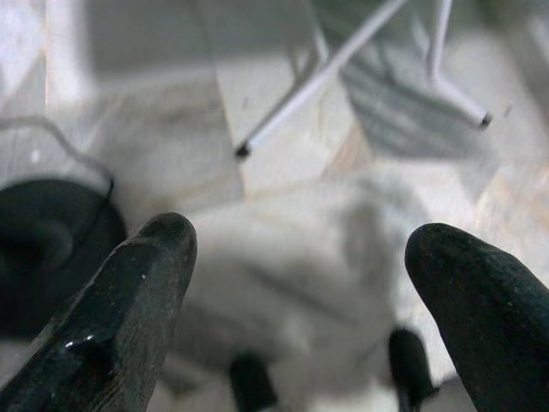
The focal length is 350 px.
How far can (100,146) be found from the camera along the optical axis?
722 mm

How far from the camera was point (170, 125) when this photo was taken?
0.757m

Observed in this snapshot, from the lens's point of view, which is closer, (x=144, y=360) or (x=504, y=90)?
(x=144, y=360)

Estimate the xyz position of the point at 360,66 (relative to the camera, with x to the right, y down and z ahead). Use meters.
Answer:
(0.206, -0.336, 0.848)

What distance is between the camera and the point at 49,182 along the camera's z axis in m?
0.661

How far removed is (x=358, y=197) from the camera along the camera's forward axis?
74.9cm

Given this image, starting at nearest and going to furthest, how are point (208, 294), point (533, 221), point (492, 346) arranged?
point (492, 346) → point (208, 294) → point (533, 221)

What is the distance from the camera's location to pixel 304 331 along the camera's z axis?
0.650m

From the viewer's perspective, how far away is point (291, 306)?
2.170 ft

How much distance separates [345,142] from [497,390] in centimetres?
75.1

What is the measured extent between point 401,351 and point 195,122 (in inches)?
24.57

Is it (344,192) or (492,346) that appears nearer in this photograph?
(492,346)

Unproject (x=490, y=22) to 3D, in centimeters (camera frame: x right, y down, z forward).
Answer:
(57.0, -48.3, 92.0)

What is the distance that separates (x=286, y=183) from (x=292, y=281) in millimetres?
203

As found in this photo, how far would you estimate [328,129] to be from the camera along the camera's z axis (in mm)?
789

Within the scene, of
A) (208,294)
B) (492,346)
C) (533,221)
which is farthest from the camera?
(533,221)

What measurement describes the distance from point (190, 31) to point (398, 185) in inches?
24.20

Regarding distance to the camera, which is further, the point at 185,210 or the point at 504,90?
the point at 504,90

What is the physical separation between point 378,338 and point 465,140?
51.7cm

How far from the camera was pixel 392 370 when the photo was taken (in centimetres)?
64.2

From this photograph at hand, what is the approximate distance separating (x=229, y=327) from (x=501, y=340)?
0.622 metres

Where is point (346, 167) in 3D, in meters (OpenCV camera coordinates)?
(0.153, -0.079, 0.766)

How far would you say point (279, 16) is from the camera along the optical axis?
862 mm
